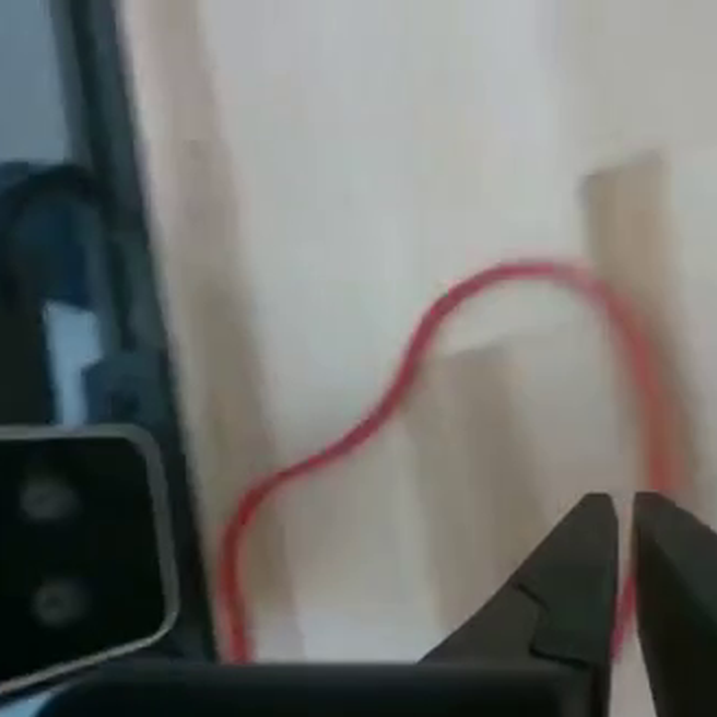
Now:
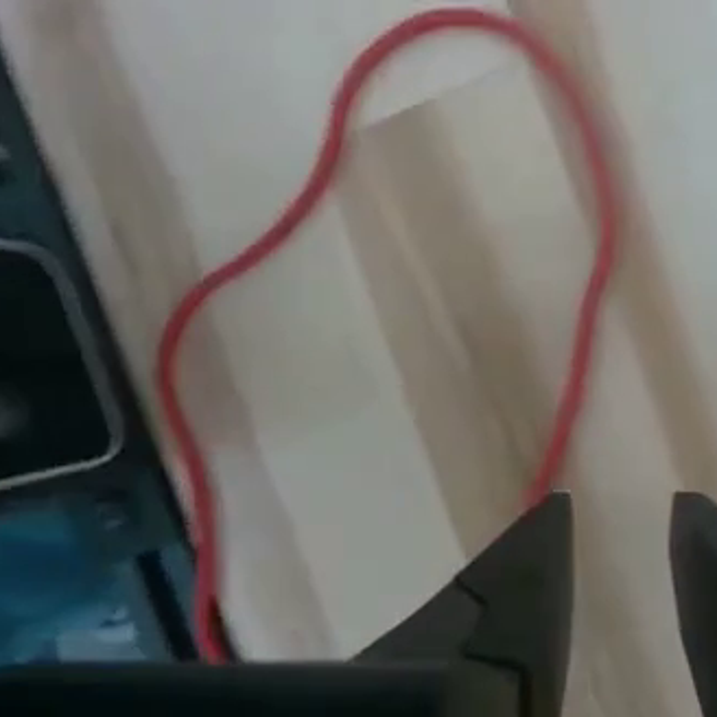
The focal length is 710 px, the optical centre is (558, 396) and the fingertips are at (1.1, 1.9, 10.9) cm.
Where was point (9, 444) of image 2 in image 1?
[71, 627]
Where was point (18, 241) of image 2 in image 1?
[125, 424]
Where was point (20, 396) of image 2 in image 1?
[87, 582]
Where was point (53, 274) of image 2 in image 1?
[148, 458]
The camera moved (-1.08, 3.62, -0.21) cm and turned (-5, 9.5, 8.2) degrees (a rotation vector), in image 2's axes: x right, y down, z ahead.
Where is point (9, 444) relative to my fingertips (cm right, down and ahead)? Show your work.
In image 1: (71, 627)
Lens distortion: small
Corrected for the turn = (71, 627) rotated by (5, -9.5, -8.2) degrees = (-66, 669)
Disparity in y = 669 - 444 = 225 px
Pixels from centre = 669 - 396 = 273 px
Depth = (focal length * move down - pixels from centre * move ahead) / disparity = (710 * 3.62 - 273 * (-0.21)) / 225 = (2570.2 - (-57.33)) / 225 = 2627.53 / 225 = 11.7 cm
Right of the camera ~ -9.2 cm
Down from the camera ~ 0.8 cm
From the fingertips = (right, down, depth) - fingertips = (-9.2, 0.8, 11.7) - (1.1, 1.9, 10.9) = (-10.3, -1.1, 0.8) cm
Between the fingers? no
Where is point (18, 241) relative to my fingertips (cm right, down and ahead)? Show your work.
In image 1: (125, 424)
Lens distortion: small
Corrected for the turn = (125, 424) rotated by (5, -9.5, -8.2) degrees = (-49, 440)
Disparity in y = 440 - 241 = 199 px
Pixels from centre = 440 - 396 = 44 px
Depth = (focal length * move down - pixels from centre * move ahead) / disparity = (710 * 3.62 - 44 * (-0.21)) / 199 = (2570.2 - (-9.24)) / 199 = 2579.44 / 199 = 13.0 cm
Right of the camera = (x - centre x) * depth / focal length = (18 - 558) * 13.0 / 710 = -9.9 cm
Down from the camera = (y - centre y) * depth / focal length = (241 - 396) * 13.0 / 710 = -2.8 cm
From the fingertips = (right, down, depth) - fingertips = (-9.9, -2.8, 13.0) - (1.1, 1.9, 10.9) = (-11.0, -4.7, 2.1) cm
Between the fingers? no
